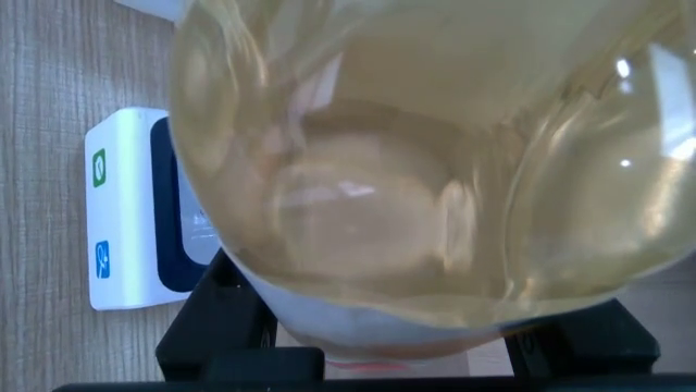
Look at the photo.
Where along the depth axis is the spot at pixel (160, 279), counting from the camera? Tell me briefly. It's 7.5 in away.
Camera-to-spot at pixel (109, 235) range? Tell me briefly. Somewhere near 7.3 in.
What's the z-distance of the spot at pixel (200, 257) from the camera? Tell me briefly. Maybe 8.3 in.
